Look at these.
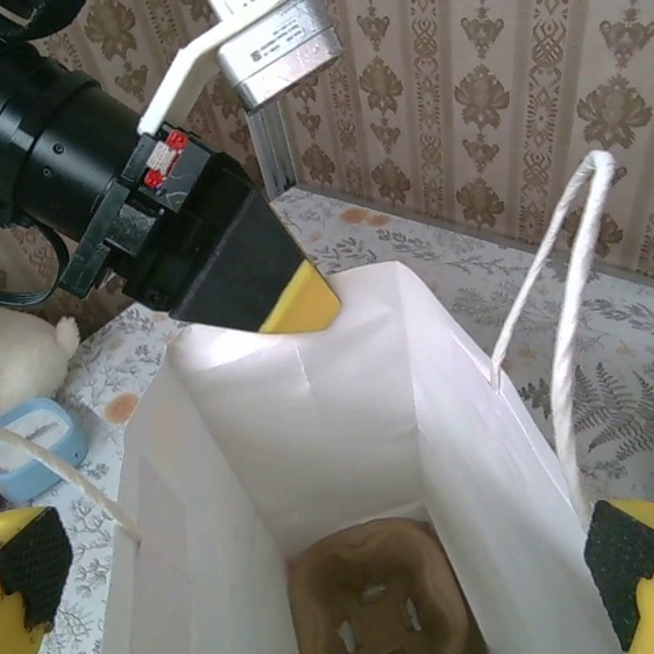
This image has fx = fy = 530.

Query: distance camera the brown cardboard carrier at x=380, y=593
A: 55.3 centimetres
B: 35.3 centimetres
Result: B: 35.3 centimetres
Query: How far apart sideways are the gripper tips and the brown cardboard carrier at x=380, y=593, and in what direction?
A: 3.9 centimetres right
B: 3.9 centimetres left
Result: A: 3.9 centimetres right
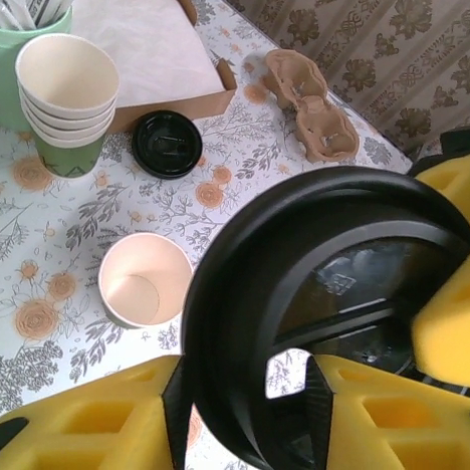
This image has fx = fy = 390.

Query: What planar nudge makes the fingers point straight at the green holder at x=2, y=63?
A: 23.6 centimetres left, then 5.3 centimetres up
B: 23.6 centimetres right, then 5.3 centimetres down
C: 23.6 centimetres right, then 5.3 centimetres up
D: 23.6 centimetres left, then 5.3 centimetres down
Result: A: 23.6 centimetres left, then 5.3 centimetres up
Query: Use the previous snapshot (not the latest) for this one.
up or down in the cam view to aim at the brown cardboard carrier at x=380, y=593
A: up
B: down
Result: B: down
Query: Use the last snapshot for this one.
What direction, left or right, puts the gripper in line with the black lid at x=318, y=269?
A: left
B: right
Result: B: right
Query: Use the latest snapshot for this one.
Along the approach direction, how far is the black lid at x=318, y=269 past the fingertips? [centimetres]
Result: 0.6 centimetres
